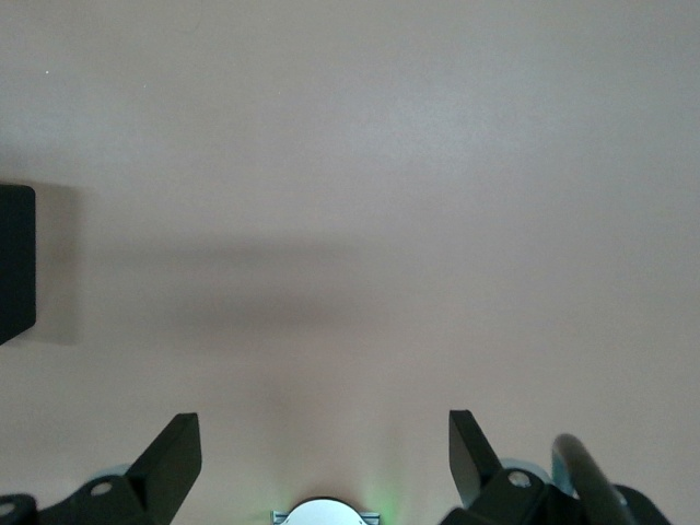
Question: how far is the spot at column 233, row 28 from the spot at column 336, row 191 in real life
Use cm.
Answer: 26.6 centimetres

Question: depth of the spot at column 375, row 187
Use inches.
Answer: 24.4 inches

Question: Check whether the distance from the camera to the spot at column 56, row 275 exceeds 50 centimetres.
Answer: yes

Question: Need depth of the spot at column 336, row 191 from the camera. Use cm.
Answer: 62.2 centimetres

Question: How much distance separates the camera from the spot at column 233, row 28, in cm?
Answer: 58.4 centimetres

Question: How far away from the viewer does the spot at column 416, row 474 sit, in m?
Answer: 0.709 metres

